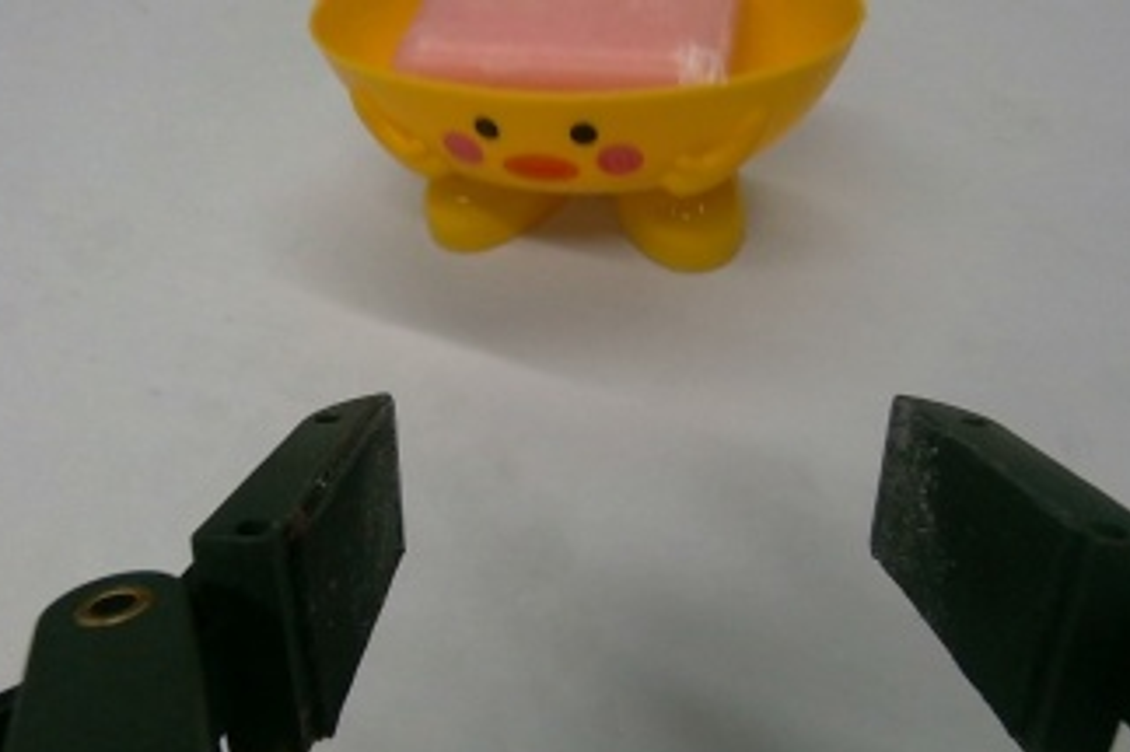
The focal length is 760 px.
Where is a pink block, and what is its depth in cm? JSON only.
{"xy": [565, 40], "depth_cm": 16.7}
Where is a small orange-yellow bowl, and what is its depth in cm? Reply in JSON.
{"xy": [589, 106], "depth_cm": 15.0}
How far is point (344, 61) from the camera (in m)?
0.165
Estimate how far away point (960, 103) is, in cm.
23.2
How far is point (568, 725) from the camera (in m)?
0.141
